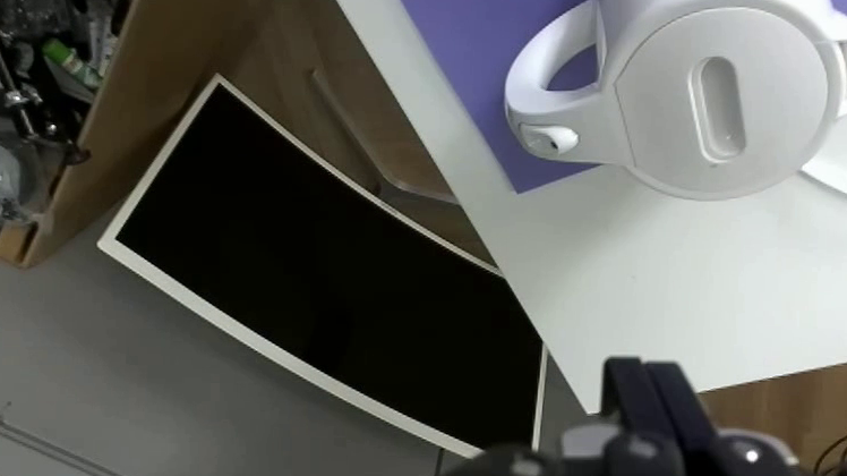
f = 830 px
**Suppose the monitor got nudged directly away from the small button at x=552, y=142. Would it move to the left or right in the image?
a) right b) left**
b

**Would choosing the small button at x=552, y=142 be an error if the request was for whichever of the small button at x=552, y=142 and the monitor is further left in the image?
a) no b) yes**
b

